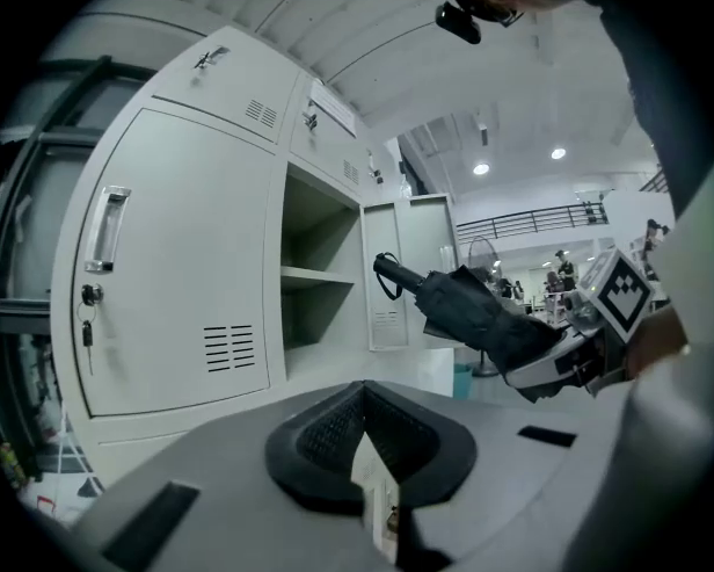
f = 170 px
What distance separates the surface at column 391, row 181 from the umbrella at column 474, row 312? 28.4 inches.
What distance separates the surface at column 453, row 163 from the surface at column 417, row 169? 48.7 inches.
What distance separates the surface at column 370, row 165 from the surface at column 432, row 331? 24.7 inches.
